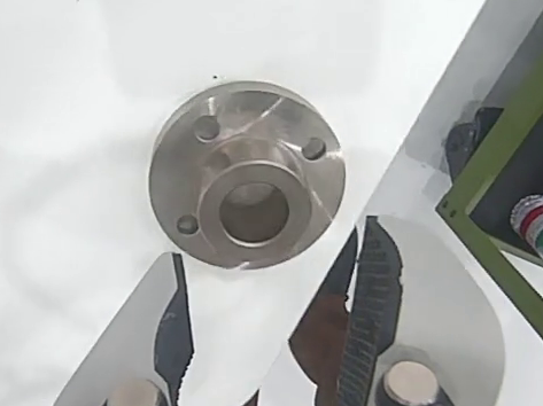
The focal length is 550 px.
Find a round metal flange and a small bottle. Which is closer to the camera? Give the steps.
Round metal flange: at (246, 180), depth ≈ 14.0 cm
Small bottle: at (536, 218), depth ≈ 75.2 cm
Comparison: 14.0 < 75.2
Answer: round metal flange
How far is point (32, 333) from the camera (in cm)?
18.7
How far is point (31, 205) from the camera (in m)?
0.160
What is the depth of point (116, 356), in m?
0.096
